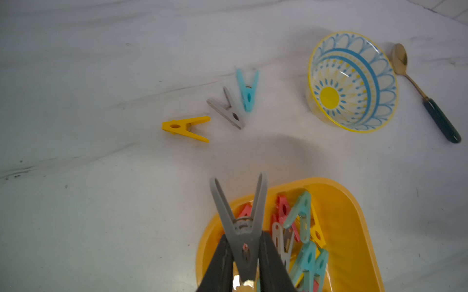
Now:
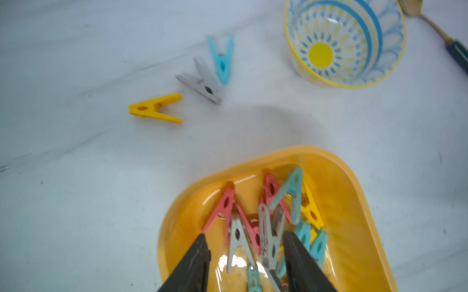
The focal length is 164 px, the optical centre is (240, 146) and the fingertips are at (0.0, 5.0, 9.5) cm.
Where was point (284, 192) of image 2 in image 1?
[296, 213]
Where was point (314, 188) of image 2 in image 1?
[319, 211]
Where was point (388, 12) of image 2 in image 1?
[385, 74]
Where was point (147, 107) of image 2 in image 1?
[179, 126]
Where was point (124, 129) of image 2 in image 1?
[154, 142]
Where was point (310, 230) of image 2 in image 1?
[315, 248]
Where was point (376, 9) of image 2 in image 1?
[376, 71]
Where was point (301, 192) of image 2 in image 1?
[310, 214]
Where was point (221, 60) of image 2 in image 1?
[248, 91]
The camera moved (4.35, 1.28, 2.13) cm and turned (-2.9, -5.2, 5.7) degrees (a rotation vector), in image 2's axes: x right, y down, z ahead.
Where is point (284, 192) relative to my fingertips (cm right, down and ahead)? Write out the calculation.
In image 1: (296, 213)
Lens distortion: small
With the camera's turn undone = (296, 213) rotated by (2.9, 5.2, -5.7) degrees = (318, 199)
Shift in x = 318 − 284 = 34 px
Pixels from centre = 318 − 240 = 78 px
Depth = (focal length × move right − pixels from centre × move ahead) ÷ shift = (164 × 4.35 − 78 × 2.13) ÷ 34 = (713.4 − 166.14) ÷ 34 = 547.26 ÷ 34 = 16.1 cm
Right of the camera ≈ 4.3 cm
Down from the camera ≈ 4.2 cm
Offset = (right, down, depth) − fingertips = (4.3, 4.2, 16.1) − (0.0, 5.0, 9.5) = (4.3, -0.8, 6.6) cm
Is that point where the fingertips would close? no
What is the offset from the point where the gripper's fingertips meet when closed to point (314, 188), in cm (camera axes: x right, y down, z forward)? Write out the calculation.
In image 1: (319, 211)
Lens distortion: small
With the camera's turn undone = (319, 211) rotated by (2.9, 5.2, -5.7) degrees = (343, 196)
Shift in x = 343 − 314 = 29 px
Pixels from centre = 343 − 240 = 103 px
Depth = (focal length × move right − pixels from centre × move ahead) ÷ shift = (164 × 4.35 − 103 × 2.13) ÷ 29 = (713.4 − 219.39) ÷ 29 = 494.01 ÷ 29 = 17.0 cm
Right of the camera ≈ 7.7 cm
Down from the camera ≈ 4.1 cm
Offset = (right, down, depth) − fingertips = (7.7, 4.1, 17.0) − (0.0, 5.0, 9.5) = (7.7, -0.9, 7.5) cm
Is that point where the fingertips would close? no
